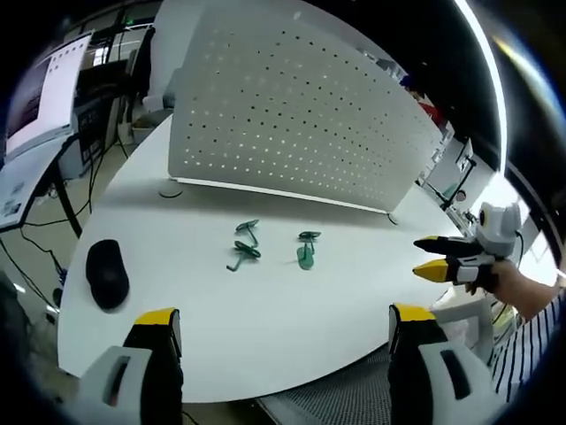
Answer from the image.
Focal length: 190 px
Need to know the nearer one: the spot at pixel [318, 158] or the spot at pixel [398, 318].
spot at pixel [398, 318]
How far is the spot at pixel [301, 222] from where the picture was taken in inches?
15.5
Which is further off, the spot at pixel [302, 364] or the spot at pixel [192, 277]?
spot at pixel [192, 277]
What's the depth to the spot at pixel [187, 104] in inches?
9.5
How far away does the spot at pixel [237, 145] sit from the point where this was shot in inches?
12.9
